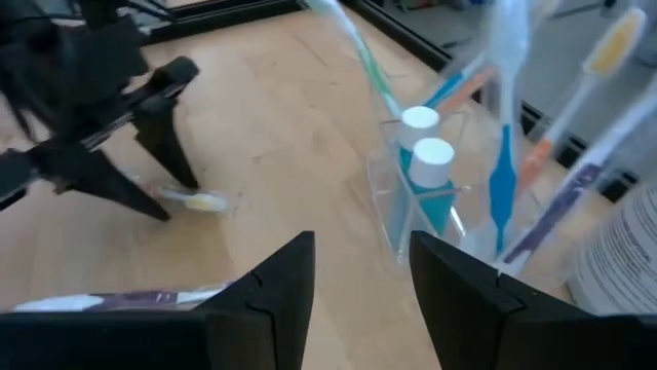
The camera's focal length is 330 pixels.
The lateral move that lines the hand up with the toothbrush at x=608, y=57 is 11.7 cm to the right.
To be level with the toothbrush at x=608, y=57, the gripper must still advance 6.7 cm.
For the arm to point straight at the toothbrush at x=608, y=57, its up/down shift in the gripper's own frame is 5.9 cm up.
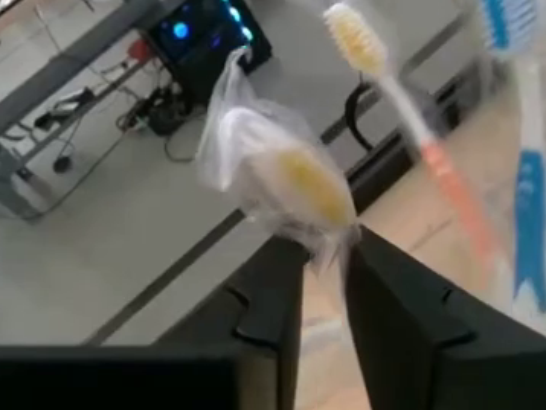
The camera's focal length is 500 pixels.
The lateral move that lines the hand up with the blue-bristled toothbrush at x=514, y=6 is 6.0 cm to the right.
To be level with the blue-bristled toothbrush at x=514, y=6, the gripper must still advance 5.2 cm.
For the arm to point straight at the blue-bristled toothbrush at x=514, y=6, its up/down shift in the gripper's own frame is 4.7 cm up.
